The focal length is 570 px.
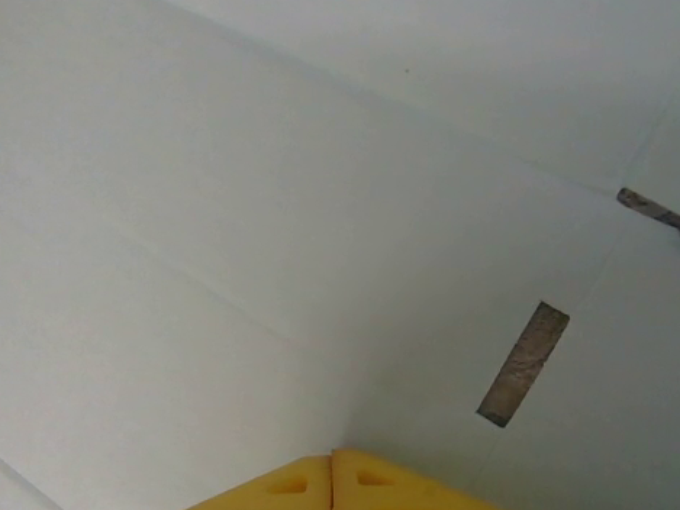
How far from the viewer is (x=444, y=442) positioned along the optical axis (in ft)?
0.301

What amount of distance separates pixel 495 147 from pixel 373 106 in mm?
21

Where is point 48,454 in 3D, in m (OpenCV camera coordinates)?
(-0.061, 0.042, 0.116)

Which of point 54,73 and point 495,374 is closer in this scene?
point 495,374

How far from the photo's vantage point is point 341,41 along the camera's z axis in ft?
0.314

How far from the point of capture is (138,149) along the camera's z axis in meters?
0.108

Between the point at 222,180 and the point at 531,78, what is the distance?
2.14 inches

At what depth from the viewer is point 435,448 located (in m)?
0.092

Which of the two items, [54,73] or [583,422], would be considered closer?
[583,422]

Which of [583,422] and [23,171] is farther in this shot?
[23,171]

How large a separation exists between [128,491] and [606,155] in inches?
4.15

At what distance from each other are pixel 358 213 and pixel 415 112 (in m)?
0.019

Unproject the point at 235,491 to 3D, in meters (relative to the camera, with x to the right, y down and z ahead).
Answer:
(-0.014, 0.033, 0.077)

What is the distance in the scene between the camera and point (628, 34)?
0.083m

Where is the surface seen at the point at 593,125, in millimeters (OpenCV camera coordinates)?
(37, -19, 85)

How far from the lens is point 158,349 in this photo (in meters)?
0.107

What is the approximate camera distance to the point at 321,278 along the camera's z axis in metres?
0.098

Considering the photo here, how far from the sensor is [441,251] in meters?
0.092

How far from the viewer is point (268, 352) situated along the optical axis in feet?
0.330

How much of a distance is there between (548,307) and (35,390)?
0.103m

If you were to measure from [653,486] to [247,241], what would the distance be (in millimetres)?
75
